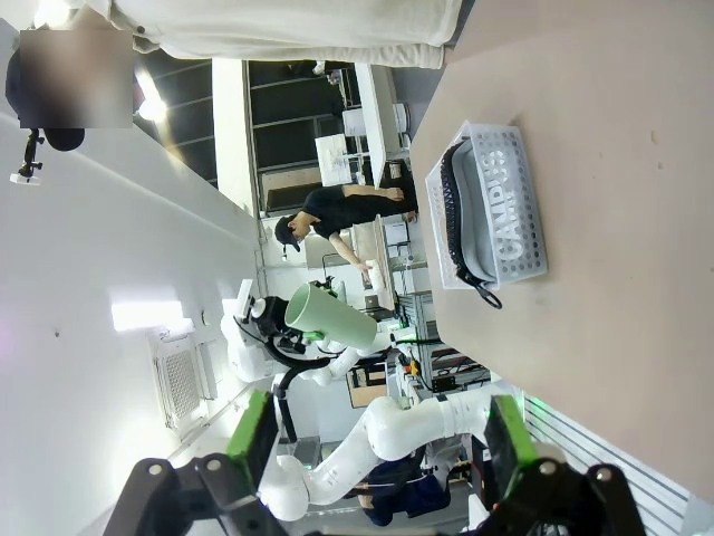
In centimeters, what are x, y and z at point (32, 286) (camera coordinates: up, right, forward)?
(-3.6, -200.6, 201.4)

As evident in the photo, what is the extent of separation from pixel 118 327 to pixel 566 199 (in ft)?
10.668

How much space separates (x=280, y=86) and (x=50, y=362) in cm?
477.1

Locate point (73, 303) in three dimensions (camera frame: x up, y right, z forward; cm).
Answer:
(-15.7, -194.7, 239.1)

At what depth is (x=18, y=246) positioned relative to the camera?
6.305 ft

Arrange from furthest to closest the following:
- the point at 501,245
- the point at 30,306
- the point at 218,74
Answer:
the point at 218,74 > the point at 30,306 > the point at 501,245

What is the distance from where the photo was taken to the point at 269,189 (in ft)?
19.171

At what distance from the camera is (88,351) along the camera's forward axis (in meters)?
2.477

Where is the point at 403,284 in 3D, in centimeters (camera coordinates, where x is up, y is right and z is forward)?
(-3.7, 56.9, 440.2)

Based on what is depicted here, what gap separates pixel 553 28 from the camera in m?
0.343

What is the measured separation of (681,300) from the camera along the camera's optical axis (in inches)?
10.12

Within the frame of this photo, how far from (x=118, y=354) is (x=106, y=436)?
0.664 metres

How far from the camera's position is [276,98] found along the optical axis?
17.832 feet

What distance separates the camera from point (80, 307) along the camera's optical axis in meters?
2.475

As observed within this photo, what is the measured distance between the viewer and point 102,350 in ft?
8.612

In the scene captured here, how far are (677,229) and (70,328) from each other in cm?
304.0

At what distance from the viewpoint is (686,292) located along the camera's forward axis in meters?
0.249

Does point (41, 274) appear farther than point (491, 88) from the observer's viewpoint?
Yes

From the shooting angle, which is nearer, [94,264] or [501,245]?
[501,245]

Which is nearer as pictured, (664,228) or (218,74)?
(664,228)

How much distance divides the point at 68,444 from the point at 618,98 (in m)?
2.972

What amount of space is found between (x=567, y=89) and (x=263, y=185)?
583.0cm

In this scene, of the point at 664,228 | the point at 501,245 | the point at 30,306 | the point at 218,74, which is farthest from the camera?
the point at 218,74
